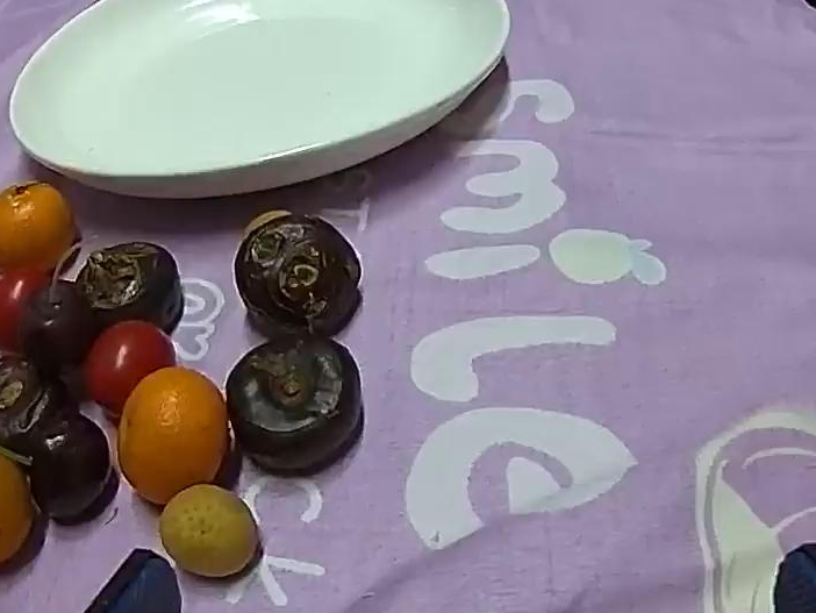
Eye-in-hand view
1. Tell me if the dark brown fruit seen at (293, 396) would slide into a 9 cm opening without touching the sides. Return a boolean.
True
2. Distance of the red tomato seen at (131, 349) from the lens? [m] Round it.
0.20
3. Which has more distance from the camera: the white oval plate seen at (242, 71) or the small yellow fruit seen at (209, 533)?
white oval plate
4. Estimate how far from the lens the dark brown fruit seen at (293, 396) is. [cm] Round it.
20
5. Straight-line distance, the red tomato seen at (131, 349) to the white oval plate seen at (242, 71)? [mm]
204
